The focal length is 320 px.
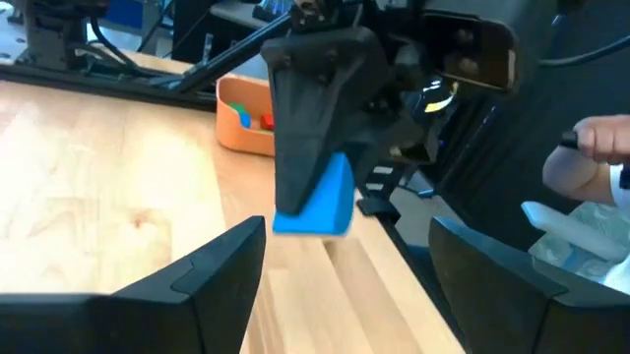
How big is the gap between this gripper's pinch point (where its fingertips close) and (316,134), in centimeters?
5.2

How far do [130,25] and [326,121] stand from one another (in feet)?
7.02

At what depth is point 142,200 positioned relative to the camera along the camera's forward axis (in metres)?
0.29

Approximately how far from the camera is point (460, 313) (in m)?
0.09

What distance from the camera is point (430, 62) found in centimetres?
17.1

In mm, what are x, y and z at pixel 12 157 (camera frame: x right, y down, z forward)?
(-268, -20, 277)

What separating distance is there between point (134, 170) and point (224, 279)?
294 millimetres

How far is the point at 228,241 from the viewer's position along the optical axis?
8.5cm

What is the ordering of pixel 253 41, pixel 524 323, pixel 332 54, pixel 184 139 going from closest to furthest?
1. pixel 524 323
2. pixel 332 54
3. pixel 184 139
4. pixel 253 41

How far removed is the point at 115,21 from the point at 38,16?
5.915ft

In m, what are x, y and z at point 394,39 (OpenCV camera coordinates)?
(0.038, -0.070, 0.157)

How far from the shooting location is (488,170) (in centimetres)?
213.7

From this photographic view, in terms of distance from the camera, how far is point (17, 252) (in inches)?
8.45

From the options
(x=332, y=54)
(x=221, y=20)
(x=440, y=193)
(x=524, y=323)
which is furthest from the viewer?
(x=440, y=193)

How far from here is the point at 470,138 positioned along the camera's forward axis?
2302mm

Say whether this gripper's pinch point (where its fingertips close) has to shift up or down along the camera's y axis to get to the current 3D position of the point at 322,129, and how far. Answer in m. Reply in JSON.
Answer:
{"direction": "up", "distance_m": 0.042}

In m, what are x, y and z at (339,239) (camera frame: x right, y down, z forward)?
(0.023, 0.063, 0.341)

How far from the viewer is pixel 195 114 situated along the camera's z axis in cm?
44.4

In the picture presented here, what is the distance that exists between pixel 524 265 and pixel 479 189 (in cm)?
237.0

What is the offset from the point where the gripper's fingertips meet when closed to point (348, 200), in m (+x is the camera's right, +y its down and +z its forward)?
(0.005, -0.010, 0.042)

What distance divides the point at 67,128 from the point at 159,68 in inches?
8.85

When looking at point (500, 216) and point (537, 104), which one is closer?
point (537, 104)

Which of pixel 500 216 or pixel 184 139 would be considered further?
pixel 500 216

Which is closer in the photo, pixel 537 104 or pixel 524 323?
pixel 524 323

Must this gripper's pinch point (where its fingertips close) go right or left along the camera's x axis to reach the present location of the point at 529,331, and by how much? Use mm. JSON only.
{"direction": "right", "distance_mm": 32}

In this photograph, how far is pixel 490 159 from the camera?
213.8 cm

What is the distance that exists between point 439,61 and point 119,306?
0.18 meters
